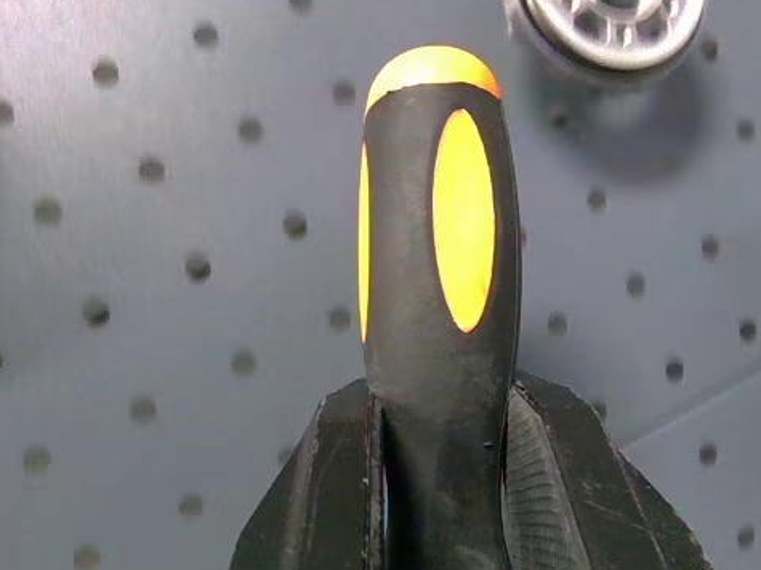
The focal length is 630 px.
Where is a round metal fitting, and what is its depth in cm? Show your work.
Position in the image: (614, 16)
Opposite edges: (510, 18), (700, 18)
Size in pixels = 700 - 510 = 190 px
True size ≈ 4.4 cm
Distance = focal length × true size / size in pixels = 630 × 4.4 / 190 = 14.6 cm
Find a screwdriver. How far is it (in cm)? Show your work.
Position in the image: (439, 224)
Opposite edges: (369, 384), (511, 382)
Size in pixels = √((511 - 369)² + (384 - 382)²) = 142 px
True size ≈ 2.0 cm
Distance = focal length × true size / size in pixels = 630 × 2.0 / 142 = 8.9 cm
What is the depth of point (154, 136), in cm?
14.0
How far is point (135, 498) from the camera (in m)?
0.137
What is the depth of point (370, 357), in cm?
9.1
